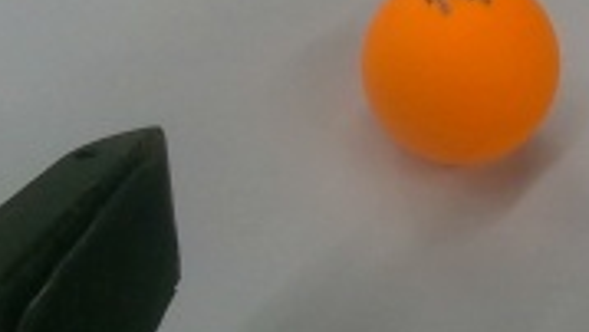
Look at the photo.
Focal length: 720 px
Compute the norm of the vector from the point at (465, 284) to the ball @ (462, 64). In millimetres, please. Roughly is fine.

44

Can you tell how far the point at (514, 44) is from the camera in millimetres? Roughly is fine.

125

Judging by depth only, is the ball @ (462, 64) nearer to the viewer than the point at (268, 149)? Answer yes or no.

Yes.

